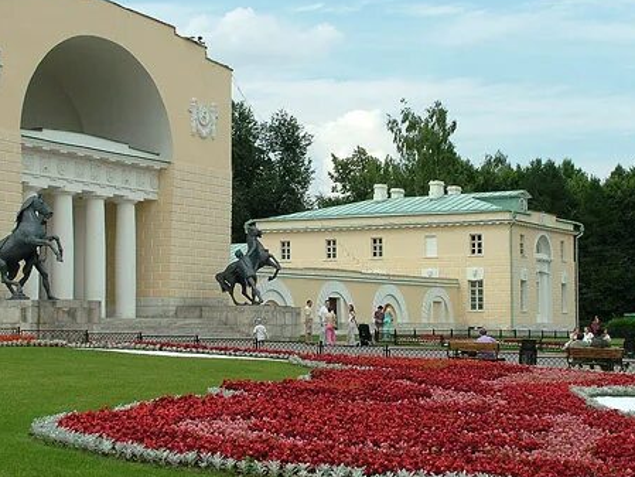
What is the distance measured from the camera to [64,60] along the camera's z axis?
139 feet

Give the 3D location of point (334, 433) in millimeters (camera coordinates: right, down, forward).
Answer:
(182, 2087, 12631)

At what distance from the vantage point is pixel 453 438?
1264 centimetres

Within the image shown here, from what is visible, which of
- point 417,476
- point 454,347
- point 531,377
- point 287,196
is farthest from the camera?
point 287,196

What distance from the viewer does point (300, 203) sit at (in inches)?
3029

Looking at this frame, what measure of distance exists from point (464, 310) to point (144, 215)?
73.3 feet

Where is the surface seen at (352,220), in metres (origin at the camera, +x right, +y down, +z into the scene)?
(1.84, -0.95, 62.01)

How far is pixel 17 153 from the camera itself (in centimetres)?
3624

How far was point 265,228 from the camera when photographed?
208 feet

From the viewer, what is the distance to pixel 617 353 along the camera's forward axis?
2572 centimetres

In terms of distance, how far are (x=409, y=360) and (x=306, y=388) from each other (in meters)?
8.83

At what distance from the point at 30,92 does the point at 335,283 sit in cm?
1571

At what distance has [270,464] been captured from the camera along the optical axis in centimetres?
1073

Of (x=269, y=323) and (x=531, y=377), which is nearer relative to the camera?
(x=531, y=377)

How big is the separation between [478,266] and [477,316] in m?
2.62

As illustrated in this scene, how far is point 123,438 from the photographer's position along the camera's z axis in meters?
11.6

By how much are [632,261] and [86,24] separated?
45926 mm

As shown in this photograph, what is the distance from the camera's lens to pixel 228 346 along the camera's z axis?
104 feet

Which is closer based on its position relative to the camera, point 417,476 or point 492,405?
point 417,476

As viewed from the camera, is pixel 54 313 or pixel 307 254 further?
pixel 307 254

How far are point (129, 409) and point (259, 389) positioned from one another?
3707 mm

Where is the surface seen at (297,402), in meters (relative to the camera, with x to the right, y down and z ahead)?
(-0.26, 2.19, 15.74)

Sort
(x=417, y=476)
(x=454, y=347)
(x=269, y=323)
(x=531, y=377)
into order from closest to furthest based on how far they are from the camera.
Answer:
(x=417, y=476)
(x=531, y=377)
(x=454, y=347)
(x=269, y=323)
